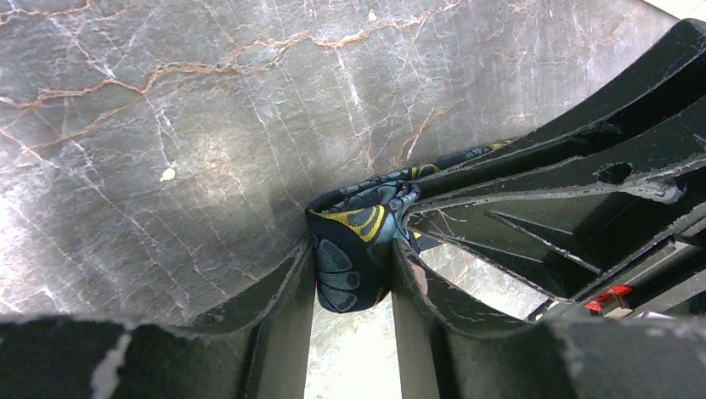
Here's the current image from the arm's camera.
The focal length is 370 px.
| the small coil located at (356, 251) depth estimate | 13.2 cm |
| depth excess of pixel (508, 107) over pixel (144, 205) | 12.0 cm |
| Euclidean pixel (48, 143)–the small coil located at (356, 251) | 9.5 cm |
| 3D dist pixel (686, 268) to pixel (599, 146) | 5.3 cm |
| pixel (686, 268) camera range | 13.1 cm |
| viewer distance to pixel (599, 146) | 14.0 cm |
